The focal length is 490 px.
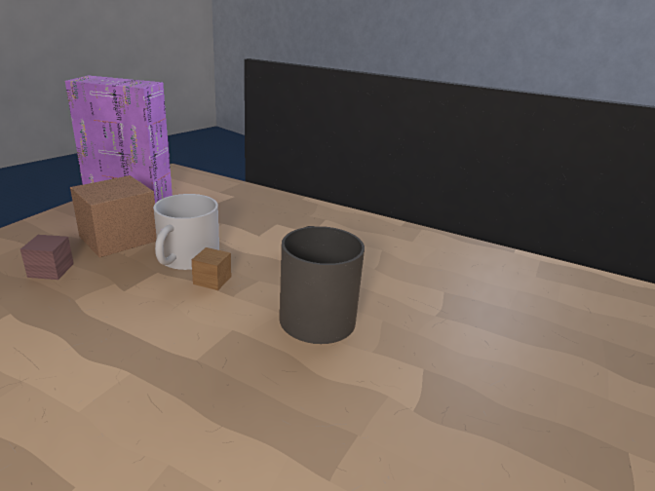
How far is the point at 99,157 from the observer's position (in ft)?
2.650

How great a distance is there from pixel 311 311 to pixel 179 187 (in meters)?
0.519

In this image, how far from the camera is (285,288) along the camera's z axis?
0.544m

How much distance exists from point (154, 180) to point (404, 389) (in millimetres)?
544

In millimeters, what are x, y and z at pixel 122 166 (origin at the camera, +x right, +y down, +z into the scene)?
(-346, -134, 806)

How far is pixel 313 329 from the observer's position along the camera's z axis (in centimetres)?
54.3

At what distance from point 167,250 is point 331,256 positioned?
0.234 meters

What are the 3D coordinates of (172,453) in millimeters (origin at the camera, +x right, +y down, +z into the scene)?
(-132, 176, 408)

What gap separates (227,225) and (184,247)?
15.5 centimetres

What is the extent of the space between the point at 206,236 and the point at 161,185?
23.0 cm

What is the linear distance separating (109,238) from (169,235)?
0.103 metres

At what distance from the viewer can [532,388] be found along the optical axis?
0.519m

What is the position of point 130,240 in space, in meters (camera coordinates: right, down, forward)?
(-0.290, -0.008, 0.704)

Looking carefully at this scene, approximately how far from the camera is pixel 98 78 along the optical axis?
0.790 meters

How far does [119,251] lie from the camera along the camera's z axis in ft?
2.296

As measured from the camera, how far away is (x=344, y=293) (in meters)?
0.530

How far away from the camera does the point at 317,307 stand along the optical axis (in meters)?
0.529

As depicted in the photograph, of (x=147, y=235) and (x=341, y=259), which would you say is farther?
(x=147, y=235)

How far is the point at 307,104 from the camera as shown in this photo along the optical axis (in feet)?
3.887
